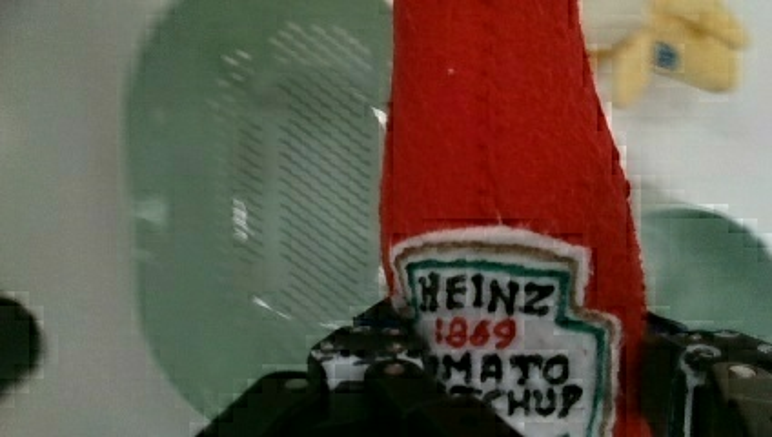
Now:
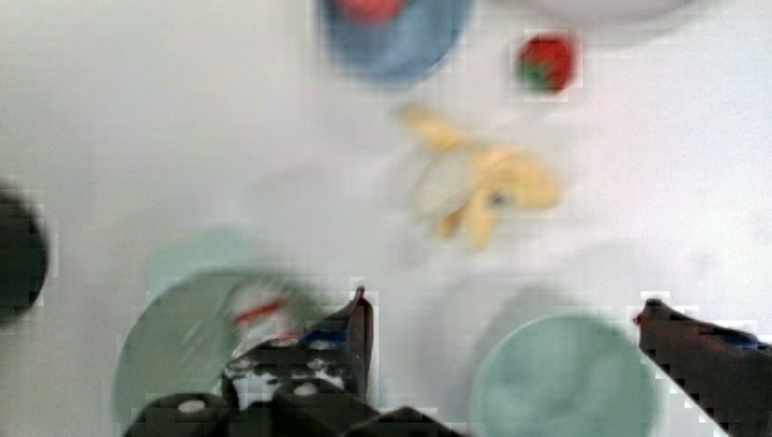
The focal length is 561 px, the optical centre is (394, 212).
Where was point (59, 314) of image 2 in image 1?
out of view
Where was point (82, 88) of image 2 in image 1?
out of view
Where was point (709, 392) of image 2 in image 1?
on the gripper
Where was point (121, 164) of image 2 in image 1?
out of view
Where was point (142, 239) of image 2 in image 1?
out of view
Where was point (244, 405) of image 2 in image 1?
on the gripper
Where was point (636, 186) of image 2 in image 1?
out of view
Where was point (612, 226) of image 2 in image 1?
out of view
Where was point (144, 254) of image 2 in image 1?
out of view
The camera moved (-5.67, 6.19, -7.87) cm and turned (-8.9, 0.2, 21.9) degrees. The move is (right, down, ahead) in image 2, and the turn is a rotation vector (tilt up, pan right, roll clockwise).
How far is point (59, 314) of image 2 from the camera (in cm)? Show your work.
In image 1: out of view, so can't triangulate
Depth ≈ 41.4 cm
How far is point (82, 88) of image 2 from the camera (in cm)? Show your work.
In image 1: out of view, so can't triangulate
Depth ≈ 40.6 cm
